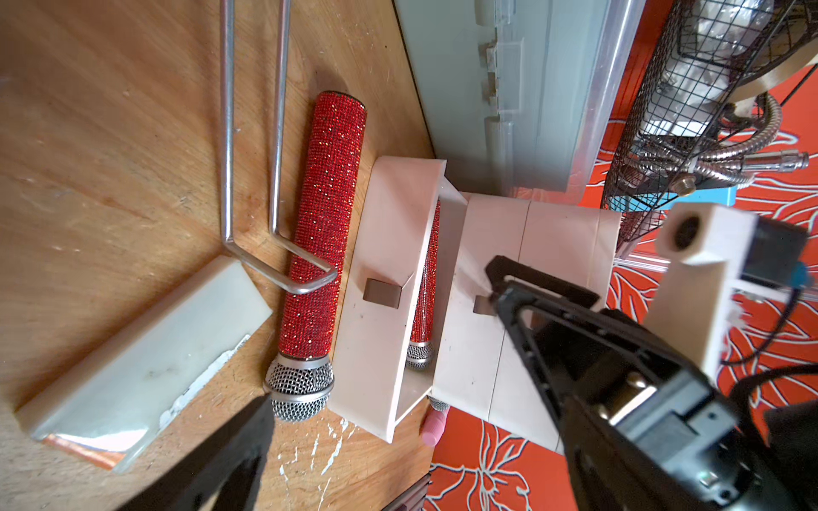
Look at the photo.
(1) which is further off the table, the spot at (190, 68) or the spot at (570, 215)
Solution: The spot at (570, 215)
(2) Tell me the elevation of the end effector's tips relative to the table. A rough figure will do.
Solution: 150 mm
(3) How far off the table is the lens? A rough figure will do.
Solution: 181 mm
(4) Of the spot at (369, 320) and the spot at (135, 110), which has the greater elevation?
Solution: The spot at (369, 320)
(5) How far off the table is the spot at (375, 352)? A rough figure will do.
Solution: 51 mm
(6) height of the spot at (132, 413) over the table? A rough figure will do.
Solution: 18 mm
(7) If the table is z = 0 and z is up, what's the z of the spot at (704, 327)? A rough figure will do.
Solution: 262 mm
